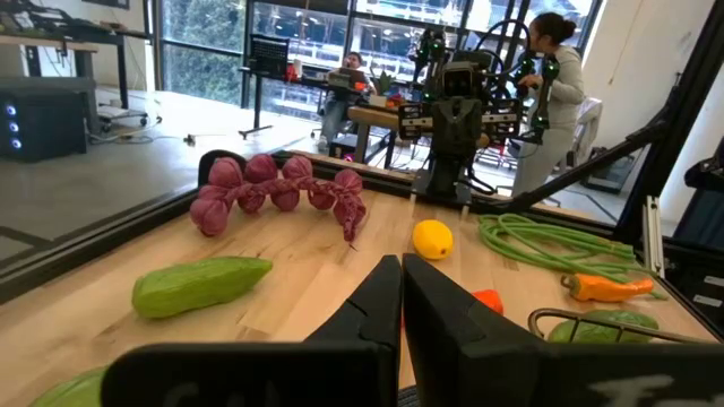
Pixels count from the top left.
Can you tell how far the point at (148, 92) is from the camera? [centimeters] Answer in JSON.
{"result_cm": 447.3}
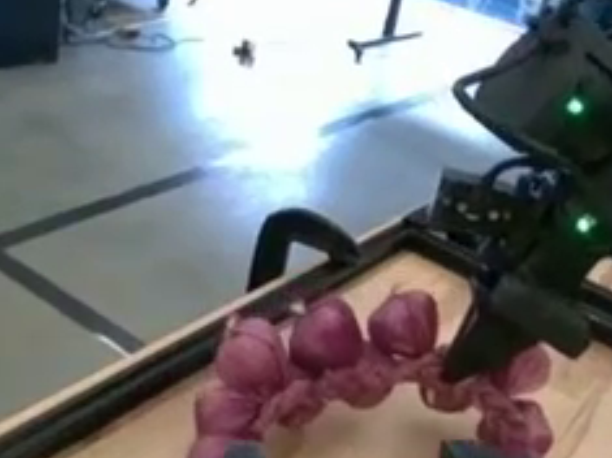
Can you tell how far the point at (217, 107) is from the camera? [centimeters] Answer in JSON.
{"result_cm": 358.8}
